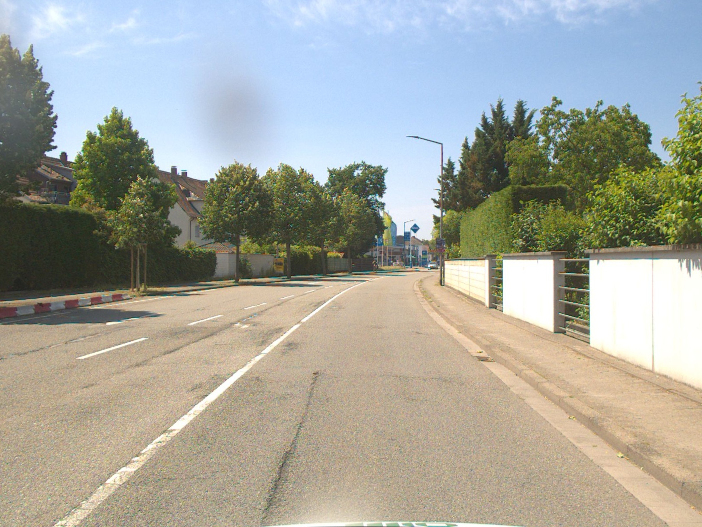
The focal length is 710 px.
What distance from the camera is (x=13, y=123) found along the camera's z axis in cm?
2213

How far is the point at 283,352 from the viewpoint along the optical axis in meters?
11.8

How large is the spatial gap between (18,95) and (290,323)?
10.7 metres

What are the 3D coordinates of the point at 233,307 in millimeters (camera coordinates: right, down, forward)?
(-3882, 1379, 23514)

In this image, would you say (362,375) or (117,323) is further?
(117,323)

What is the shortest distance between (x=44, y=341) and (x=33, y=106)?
382 inches

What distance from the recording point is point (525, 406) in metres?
7.62

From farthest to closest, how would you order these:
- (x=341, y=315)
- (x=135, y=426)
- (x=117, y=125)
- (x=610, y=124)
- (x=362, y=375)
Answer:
1. (x=610, y=124)
2. (x=117, y=125)
3. (x=341, y=315)
4. (x=362, y=375)
5. (x=135, y=426)

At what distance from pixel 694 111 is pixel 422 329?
8.75 meters

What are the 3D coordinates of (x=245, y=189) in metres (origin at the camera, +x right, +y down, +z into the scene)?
(-6.49, -4.34, 43.68)

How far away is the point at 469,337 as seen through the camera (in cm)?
1464

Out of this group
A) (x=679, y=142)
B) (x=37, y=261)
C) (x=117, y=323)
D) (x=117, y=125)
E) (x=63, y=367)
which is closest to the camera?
(x=679, y=142)

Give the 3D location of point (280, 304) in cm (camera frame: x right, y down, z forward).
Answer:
(-248, 137, 2497)

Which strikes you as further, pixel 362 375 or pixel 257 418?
pixel 362 375

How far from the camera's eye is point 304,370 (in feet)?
32.5

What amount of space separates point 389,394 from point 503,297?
13.8 m

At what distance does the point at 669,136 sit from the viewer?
8401mm

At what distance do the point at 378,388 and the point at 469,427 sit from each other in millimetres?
2226

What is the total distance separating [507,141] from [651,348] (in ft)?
182

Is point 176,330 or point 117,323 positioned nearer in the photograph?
point 176,330

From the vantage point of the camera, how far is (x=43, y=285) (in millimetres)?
31487

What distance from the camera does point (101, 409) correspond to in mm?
7324

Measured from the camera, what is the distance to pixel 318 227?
222 feet
